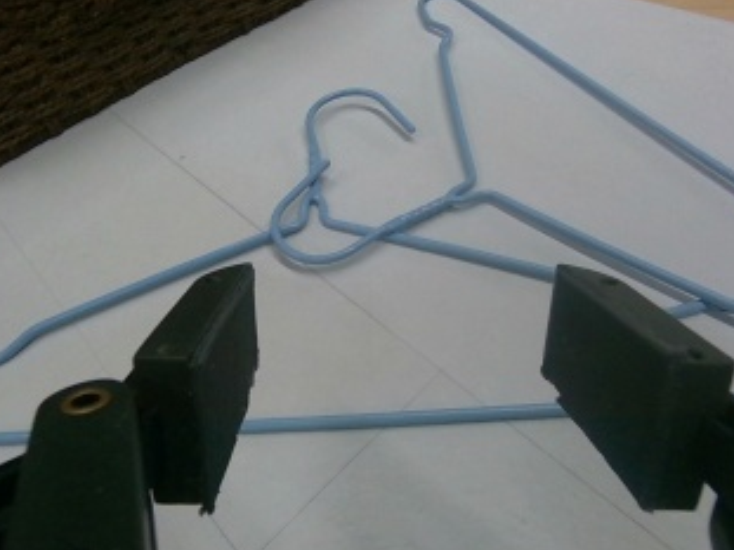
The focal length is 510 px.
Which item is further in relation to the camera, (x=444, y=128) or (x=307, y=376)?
(x=444, y=128)

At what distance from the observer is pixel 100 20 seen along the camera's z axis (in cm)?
30.3

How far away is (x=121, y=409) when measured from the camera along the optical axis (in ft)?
0.209

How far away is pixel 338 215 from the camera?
0.815ft

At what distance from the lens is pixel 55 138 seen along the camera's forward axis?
0.316 metres

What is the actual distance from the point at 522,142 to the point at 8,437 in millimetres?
265

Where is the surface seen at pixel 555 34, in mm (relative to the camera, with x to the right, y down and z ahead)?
(121, -154, 330)

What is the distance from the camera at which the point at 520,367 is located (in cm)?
19.0

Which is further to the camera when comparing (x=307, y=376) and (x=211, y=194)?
(x=211, y=194)

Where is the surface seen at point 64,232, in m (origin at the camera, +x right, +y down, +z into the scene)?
(-0.157, -0.022, 0.262)

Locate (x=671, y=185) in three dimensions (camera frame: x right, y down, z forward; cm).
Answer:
(14.0, -4.1, 23.8)

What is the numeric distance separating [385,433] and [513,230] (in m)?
0.109

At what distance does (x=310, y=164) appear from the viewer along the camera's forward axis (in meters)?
0.274

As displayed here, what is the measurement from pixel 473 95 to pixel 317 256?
0.475 ft

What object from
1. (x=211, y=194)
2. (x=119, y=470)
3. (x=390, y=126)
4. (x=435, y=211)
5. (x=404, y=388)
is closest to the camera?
(x=119, y=470)

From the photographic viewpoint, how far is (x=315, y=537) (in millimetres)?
160

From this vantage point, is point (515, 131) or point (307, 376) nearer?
point (307, 376)

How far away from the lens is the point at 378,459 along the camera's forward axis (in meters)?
0.174

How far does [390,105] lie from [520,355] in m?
0.162

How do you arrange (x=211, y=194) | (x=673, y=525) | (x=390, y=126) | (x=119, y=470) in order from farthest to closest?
(x=390, y=126) > (x=211, y=194) > (x=673, y=525) > (x=119, y=470)

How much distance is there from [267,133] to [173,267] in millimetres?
105

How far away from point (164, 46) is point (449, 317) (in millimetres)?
273

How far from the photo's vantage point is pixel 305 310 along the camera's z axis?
21.6cm
